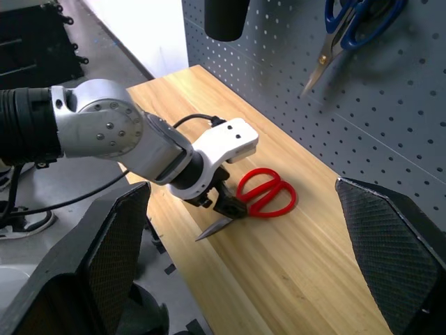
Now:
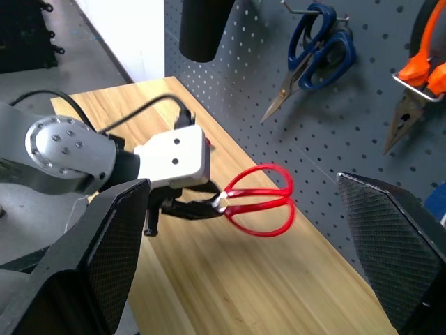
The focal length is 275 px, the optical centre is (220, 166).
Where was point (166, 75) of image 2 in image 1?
[191, 65]
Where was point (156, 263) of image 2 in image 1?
[209, 248]
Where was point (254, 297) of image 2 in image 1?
[313, 274]
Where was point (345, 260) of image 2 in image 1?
hidden
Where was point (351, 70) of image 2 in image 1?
[399, 18]
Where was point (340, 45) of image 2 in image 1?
out of view
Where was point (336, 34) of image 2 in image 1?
out of view
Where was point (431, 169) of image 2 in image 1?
out of view
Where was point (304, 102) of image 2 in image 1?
[344, 65]
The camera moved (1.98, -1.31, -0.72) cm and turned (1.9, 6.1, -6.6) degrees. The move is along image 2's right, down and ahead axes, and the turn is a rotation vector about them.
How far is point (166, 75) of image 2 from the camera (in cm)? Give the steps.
In image 1: (191, 65)
Lens distortion: small
With the camera's turn undone = (191, 65) rotated by (-1.9, -6.1, 6.6) degrees = (173, 69)
Disparity in x = 173 − 166 = 7 px, too small to triangulate
Depth ≈ 77.0 cm
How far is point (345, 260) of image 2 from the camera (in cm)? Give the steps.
In image 1: hidden, so can't triangulate
Depth ≈ 41.6 cm
